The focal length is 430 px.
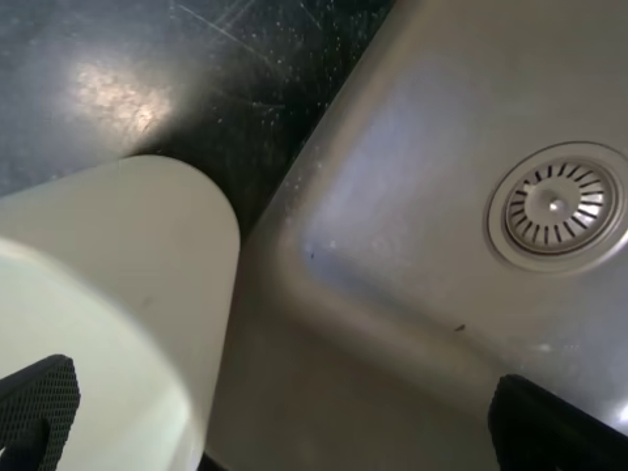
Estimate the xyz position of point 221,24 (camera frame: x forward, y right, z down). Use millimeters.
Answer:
(130, -28, -65)

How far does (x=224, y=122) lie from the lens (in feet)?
0.466

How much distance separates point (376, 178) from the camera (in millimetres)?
150

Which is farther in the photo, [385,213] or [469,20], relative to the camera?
[385,213]

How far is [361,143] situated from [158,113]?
2.71 inches

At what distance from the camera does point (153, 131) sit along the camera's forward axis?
144 mm

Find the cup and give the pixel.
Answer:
[63,301]

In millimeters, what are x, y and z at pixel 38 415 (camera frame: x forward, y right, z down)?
(78, -53, 35)

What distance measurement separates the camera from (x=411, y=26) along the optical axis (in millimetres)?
130

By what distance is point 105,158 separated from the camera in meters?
0.148

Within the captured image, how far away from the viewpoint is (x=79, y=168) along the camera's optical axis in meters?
0.149

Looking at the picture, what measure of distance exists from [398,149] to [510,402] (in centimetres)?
8.4

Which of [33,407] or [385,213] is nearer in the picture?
[33,407]

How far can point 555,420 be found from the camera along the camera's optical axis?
79 millimetres

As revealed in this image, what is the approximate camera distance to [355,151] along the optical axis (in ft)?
0.480

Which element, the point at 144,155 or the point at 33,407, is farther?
the point at 144,155

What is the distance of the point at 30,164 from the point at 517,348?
200 millimetres

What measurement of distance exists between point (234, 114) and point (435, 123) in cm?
6.5
